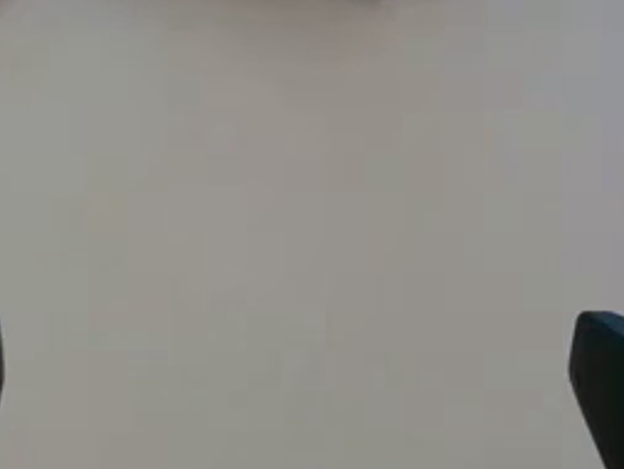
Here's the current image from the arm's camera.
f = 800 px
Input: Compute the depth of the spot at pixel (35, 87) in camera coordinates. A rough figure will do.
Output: 37 cm
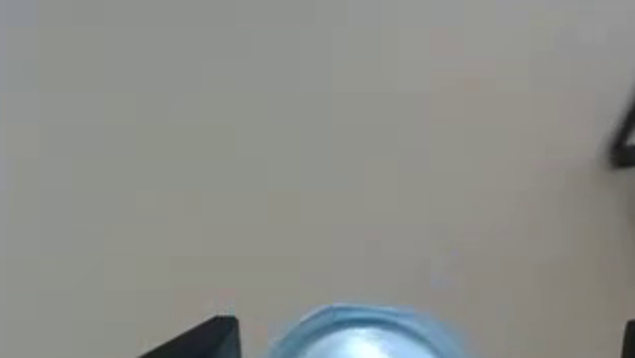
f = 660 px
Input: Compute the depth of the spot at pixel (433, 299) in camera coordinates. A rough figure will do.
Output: 27 cm
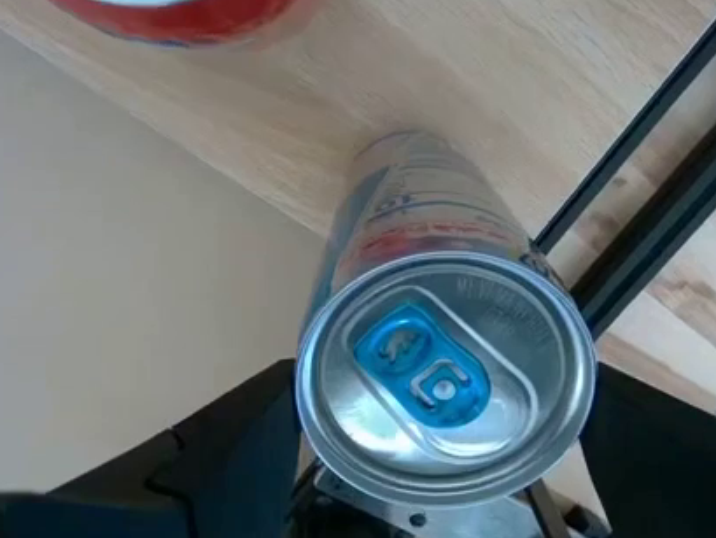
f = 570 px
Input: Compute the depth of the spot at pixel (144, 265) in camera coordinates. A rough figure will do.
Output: 26 cm
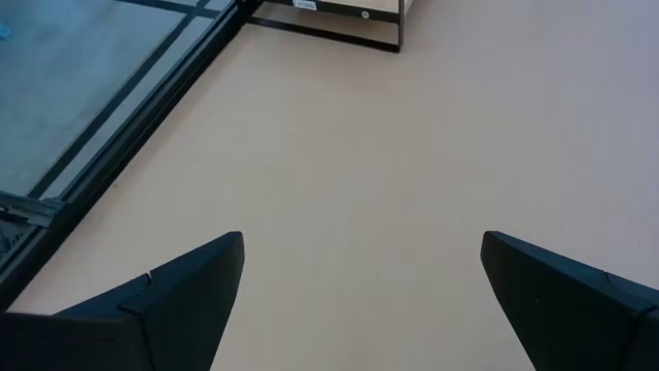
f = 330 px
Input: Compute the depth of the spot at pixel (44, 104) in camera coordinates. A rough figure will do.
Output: 162 cm
